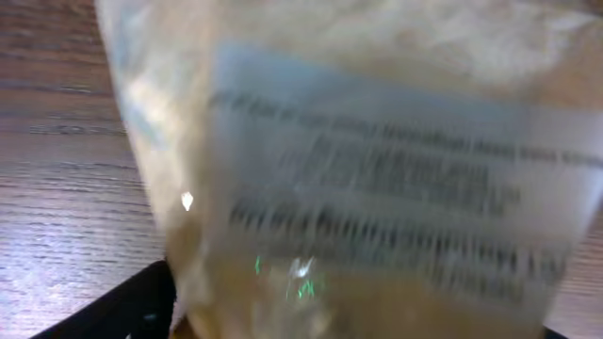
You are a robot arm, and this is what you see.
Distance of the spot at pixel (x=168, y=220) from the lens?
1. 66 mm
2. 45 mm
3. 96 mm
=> 3. 96 mm
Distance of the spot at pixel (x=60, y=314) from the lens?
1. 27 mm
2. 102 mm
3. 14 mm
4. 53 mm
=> 2. 102 mm
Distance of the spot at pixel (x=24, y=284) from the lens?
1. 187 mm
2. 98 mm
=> 2. 98 mm
